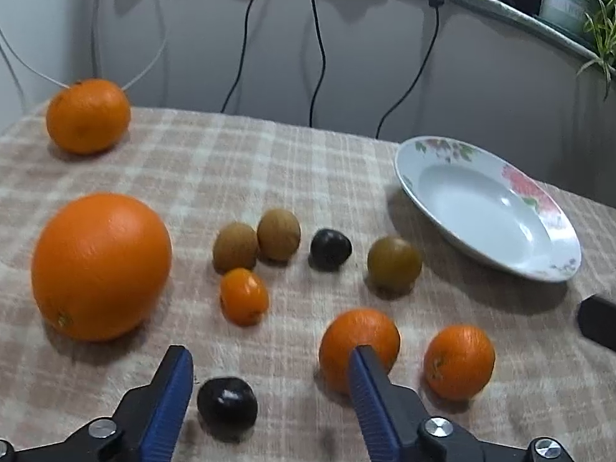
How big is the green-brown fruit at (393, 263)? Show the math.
Actual size ≈ 3.1 cm
Edges: (381, 288), (405, 240)
Apparent size = √((405 - 381)² + (288 - 240)²) = 54 px
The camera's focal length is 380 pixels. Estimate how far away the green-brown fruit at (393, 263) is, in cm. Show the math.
Distance = focal length · actual size / apparent size = 380 · 3.1 / 54 = 21.8 cm
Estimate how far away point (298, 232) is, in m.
0.222
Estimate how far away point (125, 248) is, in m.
0.152
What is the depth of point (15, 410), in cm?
13.4
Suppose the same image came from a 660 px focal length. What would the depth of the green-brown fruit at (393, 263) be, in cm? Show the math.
Distance = focal length · actual size / apparent size = 660 · 3.1 / 54 = 37.9 cm
